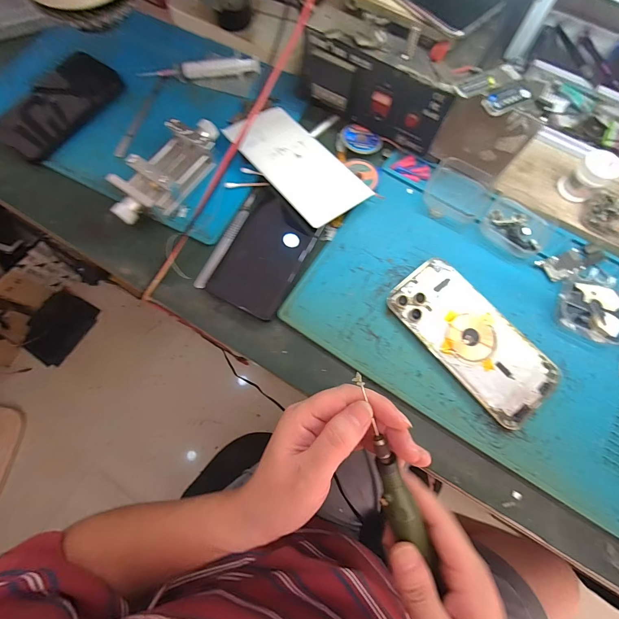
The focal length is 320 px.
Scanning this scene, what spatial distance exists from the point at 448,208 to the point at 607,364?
213 millimetres

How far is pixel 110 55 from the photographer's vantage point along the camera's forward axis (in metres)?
0.38

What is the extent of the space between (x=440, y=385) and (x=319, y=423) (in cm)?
13.9

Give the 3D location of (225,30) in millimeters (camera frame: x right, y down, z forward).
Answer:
(-107, -352, 399)

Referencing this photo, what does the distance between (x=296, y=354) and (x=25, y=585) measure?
0.804 ft

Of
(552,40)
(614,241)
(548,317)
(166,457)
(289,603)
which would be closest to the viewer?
(289,603)

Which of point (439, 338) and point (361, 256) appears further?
point (361, 256)

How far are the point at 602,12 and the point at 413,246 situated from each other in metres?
0.43

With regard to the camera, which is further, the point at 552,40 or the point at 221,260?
the point at 552,40

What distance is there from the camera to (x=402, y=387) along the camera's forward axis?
292 millimetres

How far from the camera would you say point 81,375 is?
3.359 ft

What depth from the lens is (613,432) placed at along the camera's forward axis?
28.2cm

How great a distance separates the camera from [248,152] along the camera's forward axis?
0.33 metres

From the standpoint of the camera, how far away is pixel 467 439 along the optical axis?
11.00 inches

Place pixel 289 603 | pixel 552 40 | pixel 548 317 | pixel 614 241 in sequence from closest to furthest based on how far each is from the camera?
pixel 289 603 → pixel 548 317 → pixel 614 241 → pixel 552 40

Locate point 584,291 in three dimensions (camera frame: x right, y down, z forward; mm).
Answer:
(266, -17, 305)

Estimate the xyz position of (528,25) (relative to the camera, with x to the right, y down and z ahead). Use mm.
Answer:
(258, -334, 373)

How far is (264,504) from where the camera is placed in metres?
0.21

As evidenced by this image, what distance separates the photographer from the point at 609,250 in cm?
33.7

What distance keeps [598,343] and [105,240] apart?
500 mm

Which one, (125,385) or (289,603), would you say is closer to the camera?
(289,603)

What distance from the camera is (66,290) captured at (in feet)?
3.54

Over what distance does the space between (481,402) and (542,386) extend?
59mm
